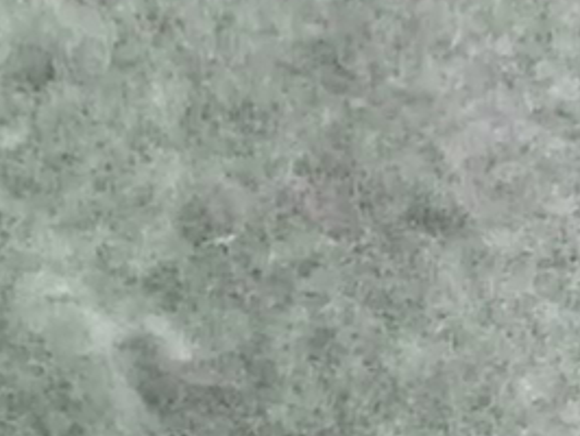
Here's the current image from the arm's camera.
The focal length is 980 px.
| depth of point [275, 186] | 15.7 centimetres |
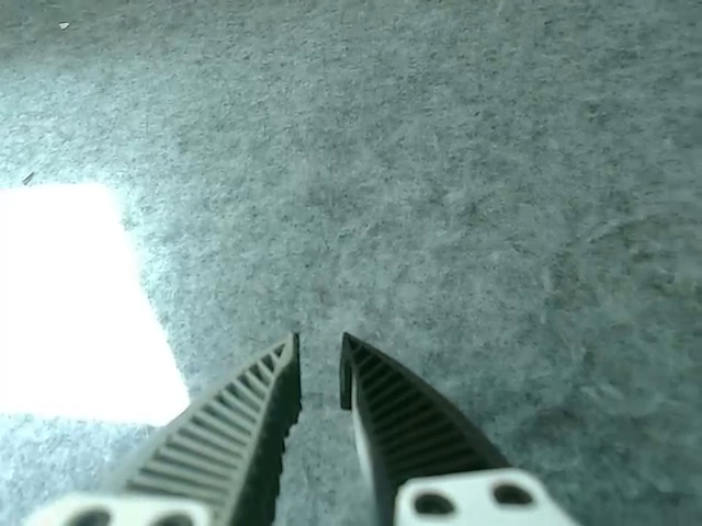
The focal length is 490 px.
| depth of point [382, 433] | 9.3 centimetres |
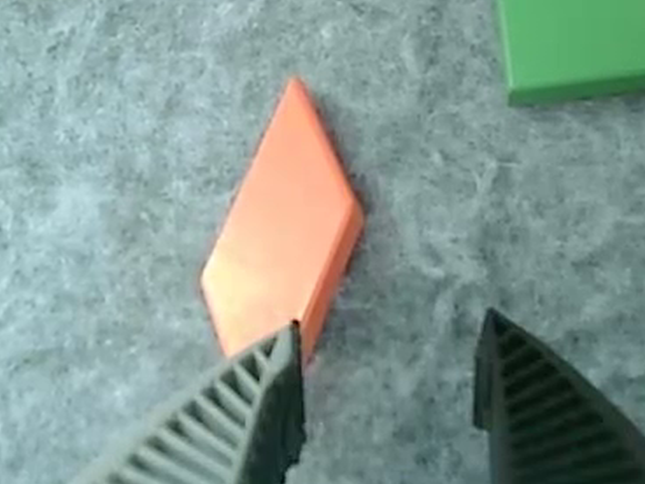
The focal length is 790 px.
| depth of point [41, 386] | 15.7 centimetres |
